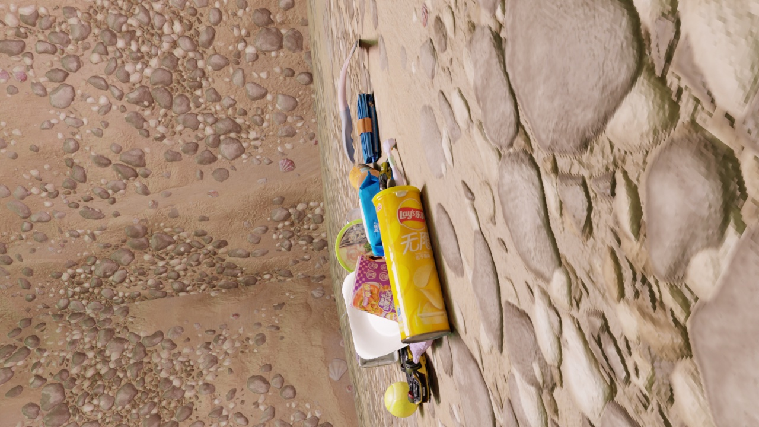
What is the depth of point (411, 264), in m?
0.727
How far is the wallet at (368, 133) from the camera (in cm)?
113.1
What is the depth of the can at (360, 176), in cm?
114.8
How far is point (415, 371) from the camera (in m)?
0.905
